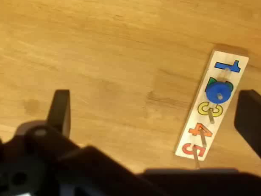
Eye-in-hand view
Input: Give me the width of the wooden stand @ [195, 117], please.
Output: 0.057 m
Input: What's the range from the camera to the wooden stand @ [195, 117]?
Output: 0.537 m
